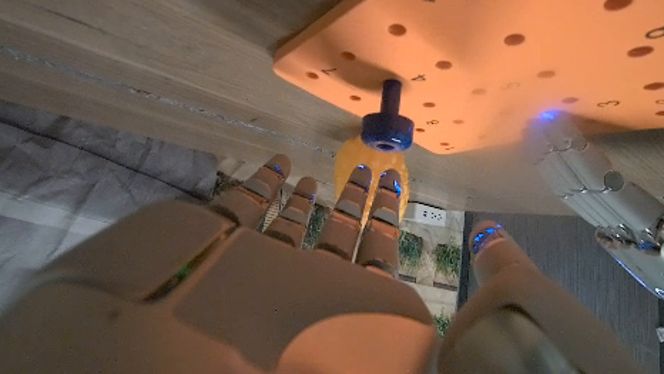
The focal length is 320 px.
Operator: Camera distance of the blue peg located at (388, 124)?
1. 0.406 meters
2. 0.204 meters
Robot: 2.
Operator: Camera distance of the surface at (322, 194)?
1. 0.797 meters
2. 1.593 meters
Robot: 1.
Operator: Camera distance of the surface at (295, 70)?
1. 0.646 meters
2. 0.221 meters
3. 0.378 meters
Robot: 2.
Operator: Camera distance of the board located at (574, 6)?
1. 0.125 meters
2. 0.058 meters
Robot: 1.
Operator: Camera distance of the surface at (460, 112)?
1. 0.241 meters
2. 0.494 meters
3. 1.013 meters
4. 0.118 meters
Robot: 1.
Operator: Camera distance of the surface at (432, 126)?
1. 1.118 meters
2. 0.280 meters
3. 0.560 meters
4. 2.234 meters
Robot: 2.
